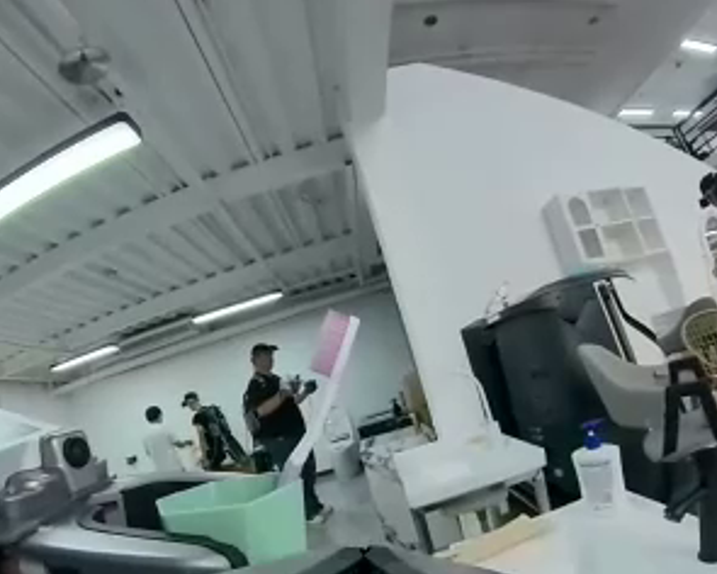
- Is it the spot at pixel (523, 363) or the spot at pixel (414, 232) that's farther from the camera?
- I think the spot at pixel (414, 232).
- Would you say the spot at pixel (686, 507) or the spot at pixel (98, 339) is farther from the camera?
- I think the spot at pixel (98, 339).
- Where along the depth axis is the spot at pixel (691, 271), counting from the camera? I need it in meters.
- I'd say 2.78 m.
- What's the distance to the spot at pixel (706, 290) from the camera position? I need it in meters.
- The camera is 2.73 m from the spot at pixel (706, 290).
